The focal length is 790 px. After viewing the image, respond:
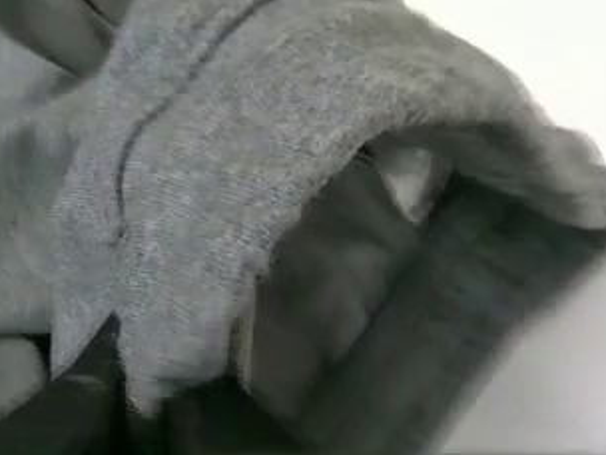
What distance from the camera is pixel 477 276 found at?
28.7 centimetres

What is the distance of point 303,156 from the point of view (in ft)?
0.351

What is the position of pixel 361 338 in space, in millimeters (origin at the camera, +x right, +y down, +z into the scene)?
(20, 41, 289)

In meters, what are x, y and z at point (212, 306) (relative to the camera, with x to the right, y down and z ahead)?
(-0.012, 0.011, 0.104)

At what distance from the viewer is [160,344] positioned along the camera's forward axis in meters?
0.106

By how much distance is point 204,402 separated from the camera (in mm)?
92

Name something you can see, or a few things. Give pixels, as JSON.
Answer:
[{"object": "shorts", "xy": [214, 142]}]

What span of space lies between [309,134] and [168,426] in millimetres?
45

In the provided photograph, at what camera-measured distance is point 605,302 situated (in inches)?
12.74

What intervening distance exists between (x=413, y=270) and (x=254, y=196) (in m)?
0.192

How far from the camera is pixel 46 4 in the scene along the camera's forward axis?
0.296 metres

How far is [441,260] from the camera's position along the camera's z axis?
28.9 cm

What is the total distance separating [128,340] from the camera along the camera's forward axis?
110mm
